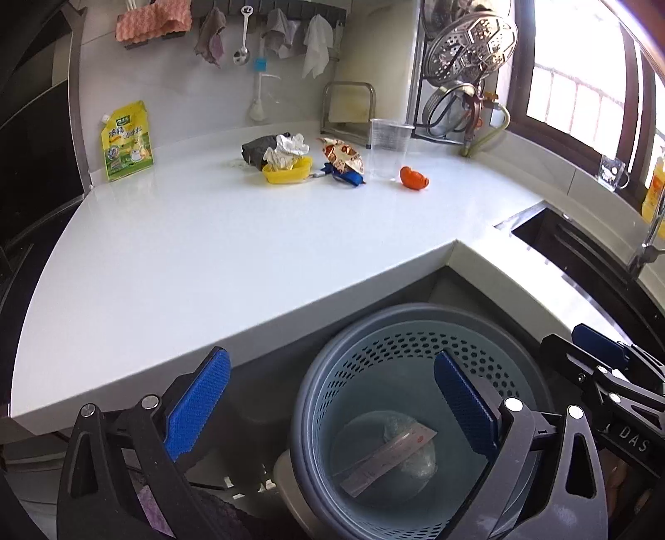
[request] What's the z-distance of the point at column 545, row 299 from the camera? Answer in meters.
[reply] 0.19m.
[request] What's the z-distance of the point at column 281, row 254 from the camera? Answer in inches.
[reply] 8in.
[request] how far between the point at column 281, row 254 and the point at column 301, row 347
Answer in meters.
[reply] 0.09m.
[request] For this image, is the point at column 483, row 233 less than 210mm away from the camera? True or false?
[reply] False.
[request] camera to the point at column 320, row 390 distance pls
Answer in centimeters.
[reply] 21cm.
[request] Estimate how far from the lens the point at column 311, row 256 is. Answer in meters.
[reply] 0.21m.
